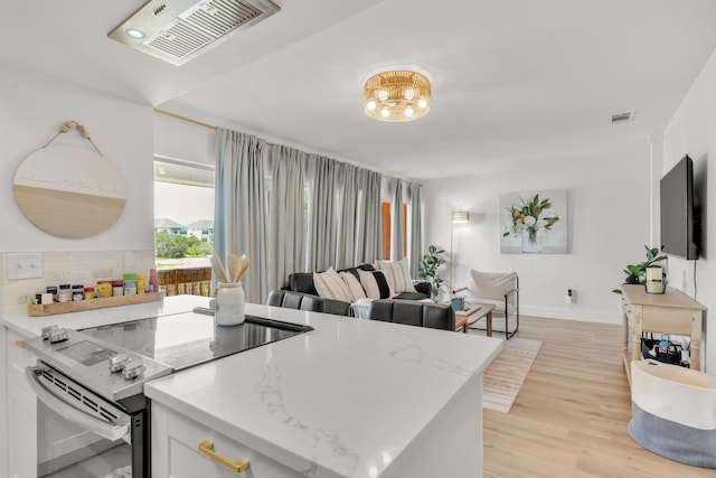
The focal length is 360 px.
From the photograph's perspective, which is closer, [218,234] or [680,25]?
[680,25]

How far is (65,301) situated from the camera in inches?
72.6

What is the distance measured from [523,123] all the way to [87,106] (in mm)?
3598

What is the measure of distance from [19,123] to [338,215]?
3.43 meters

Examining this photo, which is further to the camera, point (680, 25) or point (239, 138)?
point (239, 138)

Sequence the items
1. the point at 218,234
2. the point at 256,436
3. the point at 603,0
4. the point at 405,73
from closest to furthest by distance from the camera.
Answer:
the point at 256,436, the point at 603,0, the point at 405,73, the point at 218,234

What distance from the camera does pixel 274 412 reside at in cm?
76

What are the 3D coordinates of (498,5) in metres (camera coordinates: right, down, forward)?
(0.69, -1.15, 1.79)

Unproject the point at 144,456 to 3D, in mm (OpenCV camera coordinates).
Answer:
(-529, 539, 898)

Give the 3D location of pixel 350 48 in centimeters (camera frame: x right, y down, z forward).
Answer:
(-4, -114, 218)

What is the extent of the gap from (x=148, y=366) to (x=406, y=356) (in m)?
0.75

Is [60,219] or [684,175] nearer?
[60,219]

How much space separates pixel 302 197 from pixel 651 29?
3.24m

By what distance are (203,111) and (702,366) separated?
14.3 ft

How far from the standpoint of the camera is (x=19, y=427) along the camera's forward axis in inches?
62.8

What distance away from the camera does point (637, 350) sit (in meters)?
2.64

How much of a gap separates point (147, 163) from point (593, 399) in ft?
11.9

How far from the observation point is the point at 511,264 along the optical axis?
602 centimetres

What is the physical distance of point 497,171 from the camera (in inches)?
242

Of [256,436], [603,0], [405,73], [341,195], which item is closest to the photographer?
[256,436]

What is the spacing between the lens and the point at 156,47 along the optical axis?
5.21 ft

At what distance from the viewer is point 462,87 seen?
2748 mm

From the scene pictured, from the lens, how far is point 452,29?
1991 mm
